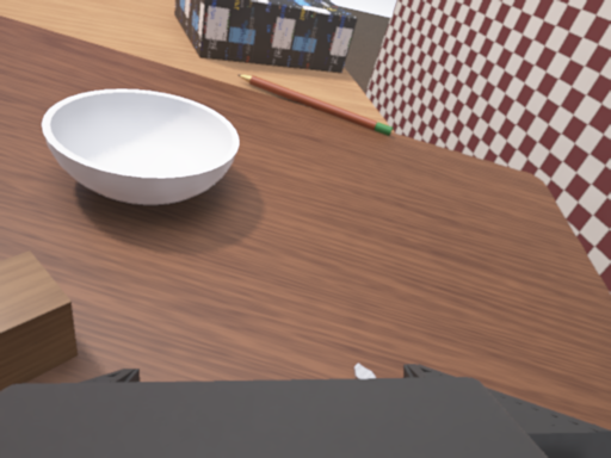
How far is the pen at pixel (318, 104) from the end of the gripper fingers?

approx. 11.8 inches

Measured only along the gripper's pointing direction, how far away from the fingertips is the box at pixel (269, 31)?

approx. 13.1 inches

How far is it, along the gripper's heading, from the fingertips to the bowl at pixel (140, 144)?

approx. 5.7 inches

